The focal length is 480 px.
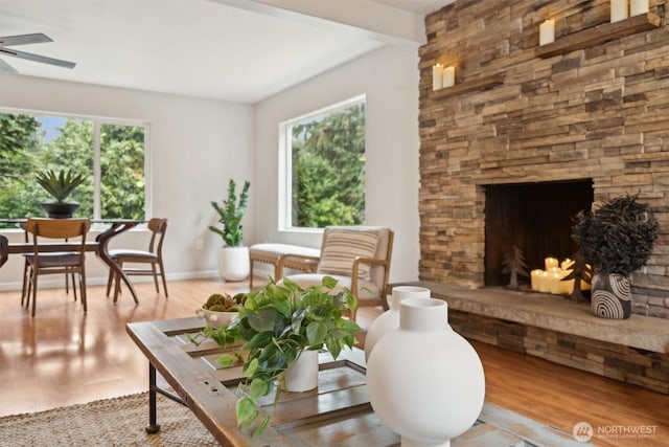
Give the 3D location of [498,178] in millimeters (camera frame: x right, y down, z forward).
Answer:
(1082, -297, 3172)

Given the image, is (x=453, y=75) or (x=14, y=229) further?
(x=14, y=229)

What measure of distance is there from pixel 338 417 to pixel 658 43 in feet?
7.95

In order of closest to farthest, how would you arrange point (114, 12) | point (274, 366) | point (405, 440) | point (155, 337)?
1. point (405, 440)
2. point (274, 366)
3. point (155, 337)
4. point (114, 12)

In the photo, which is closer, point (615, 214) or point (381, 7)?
point (615, 214)

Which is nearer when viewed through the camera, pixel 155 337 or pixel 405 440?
pixel 405 440

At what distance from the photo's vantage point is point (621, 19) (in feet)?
8.07

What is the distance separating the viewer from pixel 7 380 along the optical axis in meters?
2.46

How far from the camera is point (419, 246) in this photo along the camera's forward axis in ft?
12.8

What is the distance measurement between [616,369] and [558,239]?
1.05 meters

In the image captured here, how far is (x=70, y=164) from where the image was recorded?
5.82m

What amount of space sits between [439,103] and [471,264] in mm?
1242

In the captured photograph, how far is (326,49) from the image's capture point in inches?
182

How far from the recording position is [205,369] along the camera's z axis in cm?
134

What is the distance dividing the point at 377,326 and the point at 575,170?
2033 mm

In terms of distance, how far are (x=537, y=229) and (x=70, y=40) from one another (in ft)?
14.2

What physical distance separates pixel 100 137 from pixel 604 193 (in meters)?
5.63

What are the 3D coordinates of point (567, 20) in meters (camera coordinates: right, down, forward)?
(1.36, -1.18, 2.79)

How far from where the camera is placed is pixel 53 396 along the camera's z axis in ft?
7.37

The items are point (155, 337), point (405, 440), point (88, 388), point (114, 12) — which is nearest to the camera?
point (405, 440)

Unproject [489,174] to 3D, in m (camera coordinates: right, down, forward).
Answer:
(1.05, -0.33, 3.23)

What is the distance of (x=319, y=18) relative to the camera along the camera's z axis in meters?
3.29

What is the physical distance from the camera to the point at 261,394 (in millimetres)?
1045
